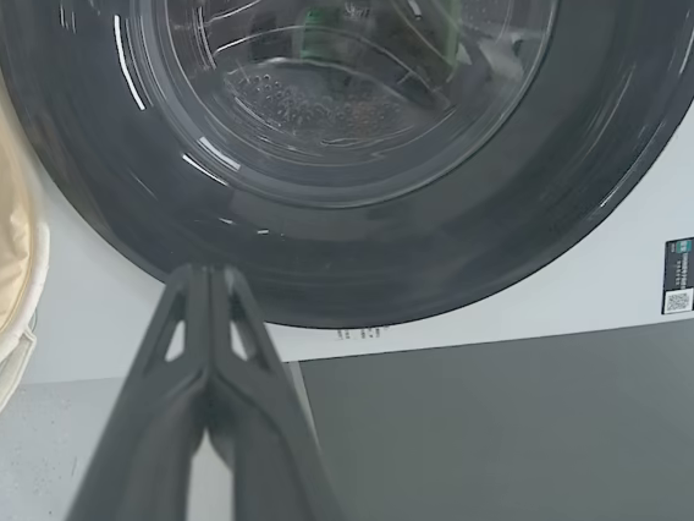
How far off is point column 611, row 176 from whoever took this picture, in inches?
17.2
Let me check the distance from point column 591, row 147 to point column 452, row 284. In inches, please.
5.3
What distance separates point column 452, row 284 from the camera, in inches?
18.9
